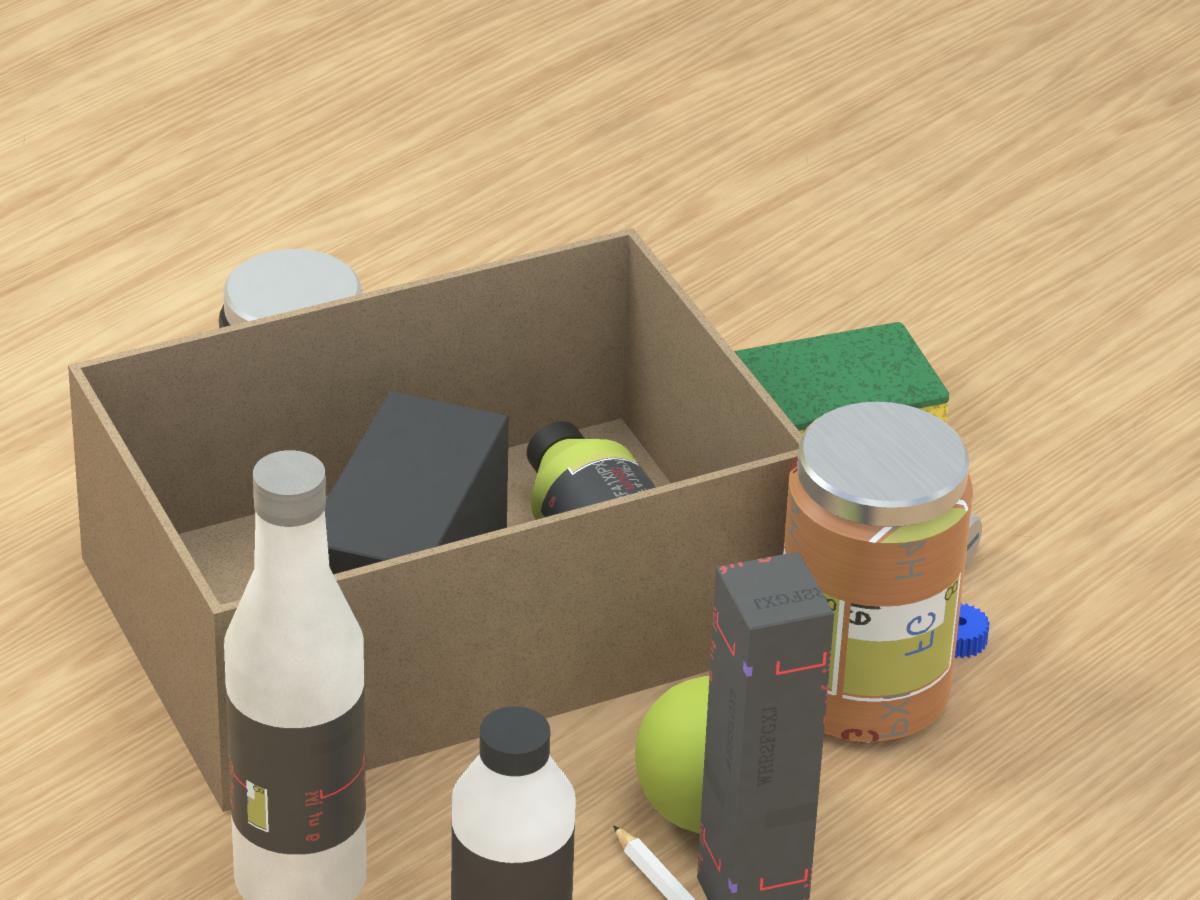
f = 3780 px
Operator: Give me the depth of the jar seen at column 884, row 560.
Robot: 1.7 m
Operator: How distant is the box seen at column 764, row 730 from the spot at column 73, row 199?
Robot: 0.7 m
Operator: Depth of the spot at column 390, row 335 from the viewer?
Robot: 1.9 m
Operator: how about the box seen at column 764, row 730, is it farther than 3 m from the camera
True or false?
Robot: false
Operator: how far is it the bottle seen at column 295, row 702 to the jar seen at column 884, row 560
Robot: 0.3 m
